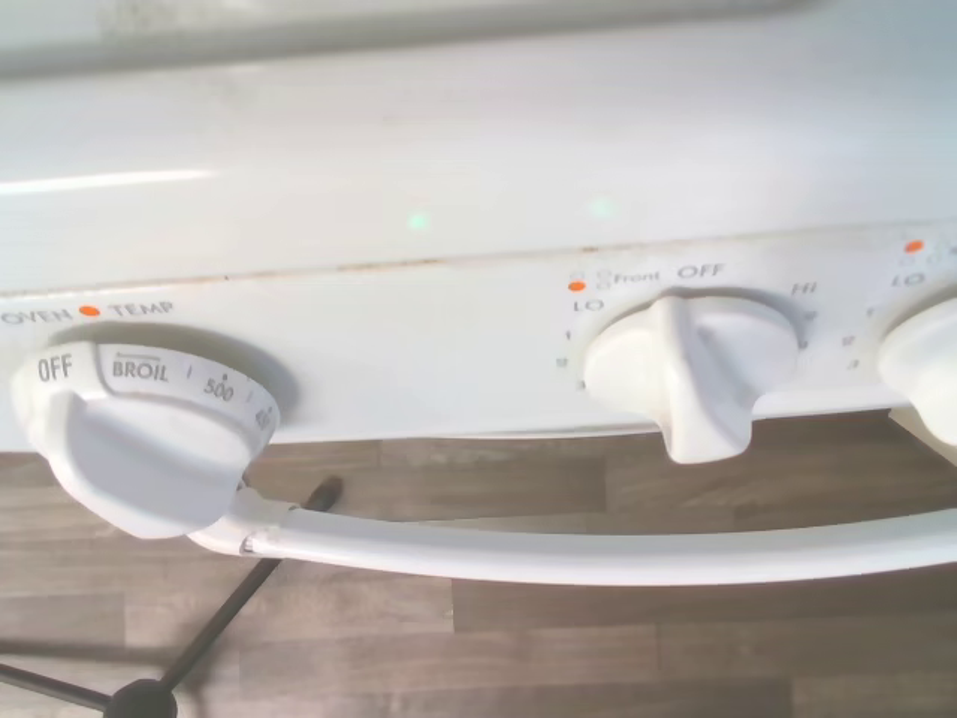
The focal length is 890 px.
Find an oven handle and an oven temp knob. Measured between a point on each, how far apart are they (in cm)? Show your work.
Oven handle: at (598, 545), depth ≈ 30.6 cm
Oven temp knob: at (144, 443), depth ≈ 20.2 cm
Difference across the image ≈ 12.2 cm
Depth difference = 30.6 − 20.2 = 10.4 cm
Straight-line distance = √(difference across the image² + depth difference²) = √(12.2² + 10.4²) = 16.0 cm
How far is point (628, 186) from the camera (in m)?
0.168
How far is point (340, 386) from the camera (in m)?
0.229
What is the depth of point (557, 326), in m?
0.207
